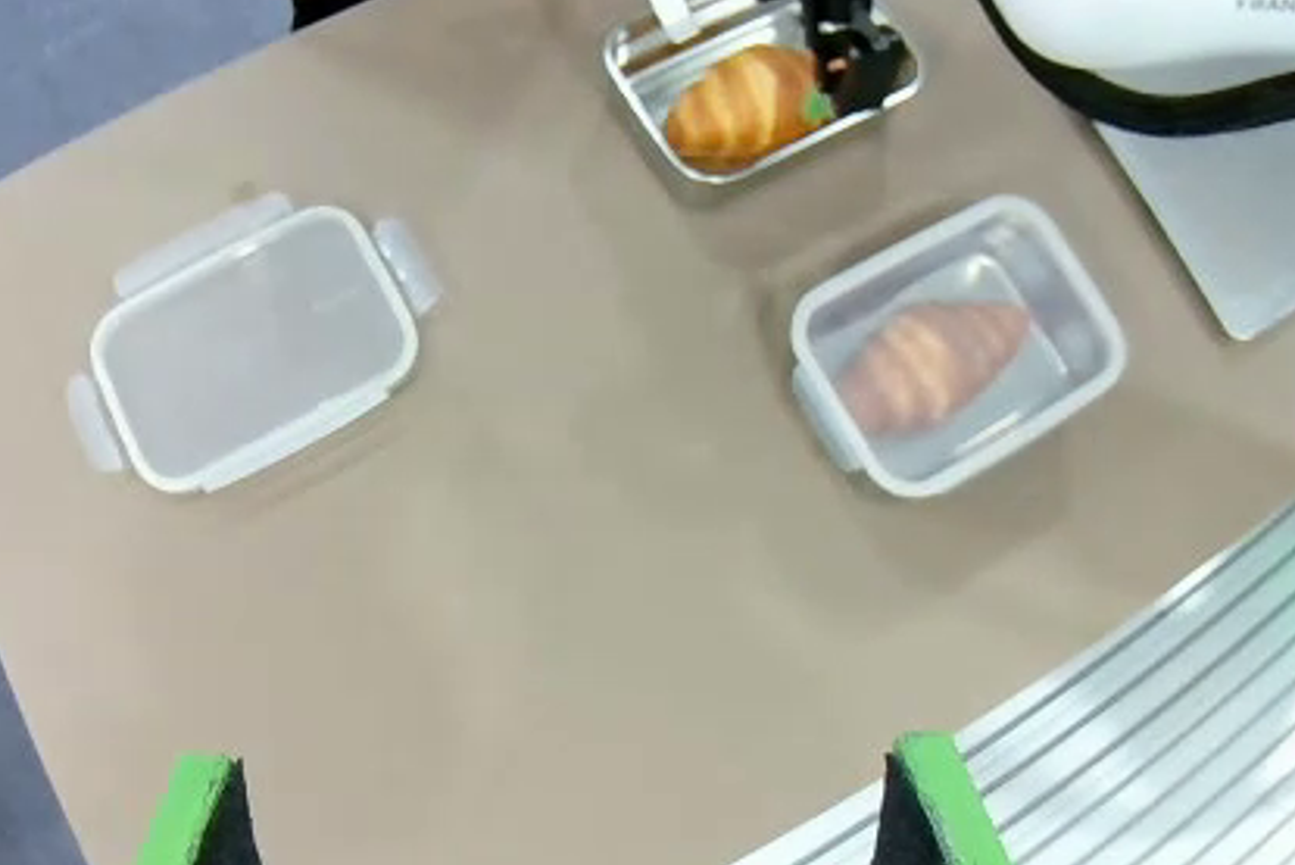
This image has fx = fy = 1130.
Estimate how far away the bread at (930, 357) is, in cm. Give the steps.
Actual size ≈ 6.6 cm
Opposite edges: (892, 318), (971, 398)
Size in pixels = sqrt((971 - 892)^2 + (398 - 318)^2) = 112 px
Depth = focal length * actual size / size in pixels = 1130 * 6.6 / 112 = 66.6 cm
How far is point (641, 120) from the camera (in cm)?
70.8
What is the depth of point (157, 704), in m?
0.617
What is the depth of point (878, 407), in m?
0.638
